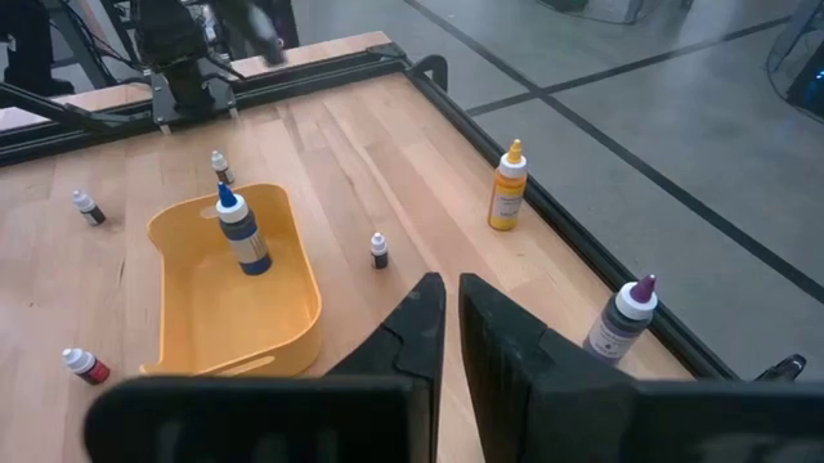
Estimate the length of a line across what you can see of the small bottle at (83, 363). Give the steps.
Actual size: about 4.6 cm
Edges: (65, 349), (104, 380)
Size in the image = sqrt((104 - 65)^2 + (380 - 349)^2) = 50 px
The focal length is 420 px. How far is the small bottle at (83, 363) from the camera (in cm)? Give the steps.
Distance from the camera = focal length * actual size / size in the image = 420 * 4.6 / 50 = 38.6 cm
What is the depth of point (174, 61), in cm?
60.7
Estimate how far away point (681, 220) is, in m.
1.619
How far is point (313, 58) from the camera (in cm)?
81.8
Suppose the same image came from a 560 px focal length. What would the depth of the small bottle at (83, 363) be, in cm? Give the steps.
Distance from the camera = focal length * actual size / size in the image = 560 * 4.6 / 50 = 51.5 cm
